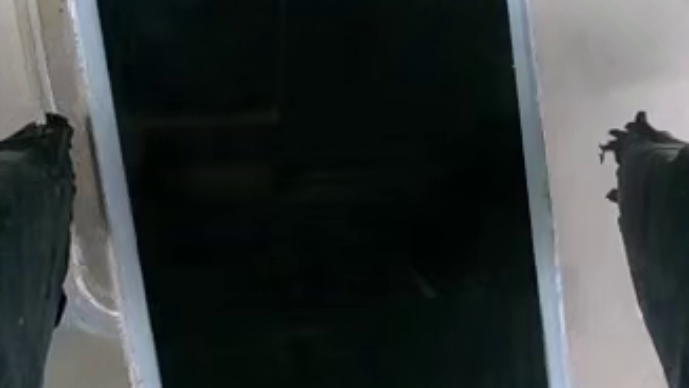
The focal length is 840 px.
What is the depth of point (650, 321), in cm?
9.3
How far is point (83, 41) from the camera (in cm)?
9.6
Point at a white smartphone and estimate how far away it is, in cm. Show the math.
Pixel: (304, 100)
Edge pixels: (86, 112), (532, 61)
Size in the image = √((532 − 86)² + (112 − 61)²) = 449 px
Actual size ≈ 5.5 cm
Depth = focal length × actual size ÷ size in the image = 840 × 5.5 ÷ 449 = 10.3 cm
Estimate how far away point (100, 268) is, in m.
0.11
